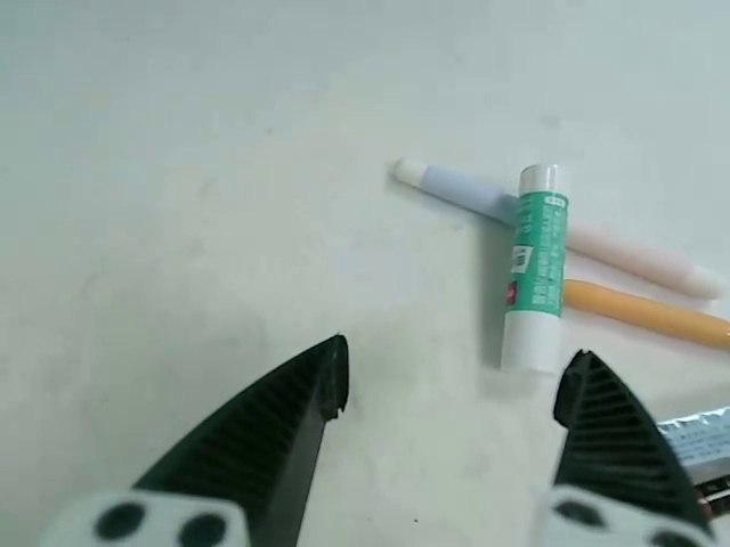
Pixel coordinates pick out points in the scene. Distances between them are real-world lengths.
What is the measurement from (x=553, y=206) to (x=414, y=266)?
62 millimetres

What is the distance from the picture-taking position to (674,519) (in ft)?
0.244

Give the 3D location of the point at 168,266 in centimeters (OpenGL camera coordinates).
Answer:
(-9.2, 0.4, -22.7)

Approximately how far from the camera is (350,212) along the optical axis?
0.239m

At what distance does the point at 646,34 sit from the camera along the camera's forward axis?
294 millimetres

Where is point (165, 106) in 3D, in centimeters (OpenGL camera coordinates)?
(-11.2, 8.9, -27.5)

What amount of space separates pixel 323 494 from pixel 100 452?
0.083 m

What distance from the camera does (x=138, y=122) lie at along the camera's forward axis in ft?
0.885

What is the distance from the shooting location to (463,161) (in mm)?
252

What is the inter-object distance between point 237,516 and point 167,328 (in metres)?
0.154

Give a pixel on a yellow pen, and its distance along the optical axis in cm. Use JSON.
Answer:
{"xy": [650, 313], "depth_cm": 20.7}

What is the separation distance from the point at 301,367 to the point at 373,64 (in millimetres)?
215

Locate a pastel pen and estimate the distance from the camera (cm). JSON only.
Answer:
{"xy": [456, 194], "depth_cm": 23.5}

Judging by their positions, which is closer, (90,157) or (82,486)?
(82,486)

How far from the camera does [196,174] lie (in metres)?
0.251

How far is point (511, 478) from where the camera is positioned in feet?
0.612

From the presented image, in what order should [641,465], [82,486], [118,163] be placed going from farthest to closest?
[118,163]
[82,486]
[641,465]

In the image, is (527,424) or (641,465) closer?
(641,465)

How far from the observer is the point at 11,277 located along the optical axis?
0.748 feet
